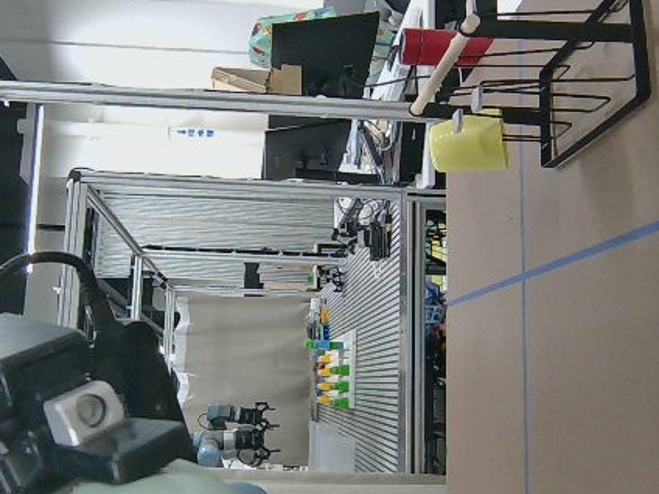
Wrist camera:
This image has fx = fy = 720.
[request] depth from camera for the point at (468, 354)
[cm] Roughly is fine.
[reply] 125cm
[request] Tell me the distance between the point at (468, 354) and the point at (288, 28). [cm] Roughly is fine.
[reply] 125cm
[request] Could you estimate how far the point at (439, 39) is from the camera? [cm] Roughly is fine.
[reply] 131cm
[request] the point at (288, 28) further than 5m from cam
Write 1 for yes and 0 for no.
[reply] 0
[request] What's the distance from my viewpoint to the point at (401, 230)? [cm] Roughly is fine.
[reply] 207cm
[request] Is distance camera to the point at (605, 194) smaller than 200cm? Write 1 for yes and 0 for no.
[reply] 1
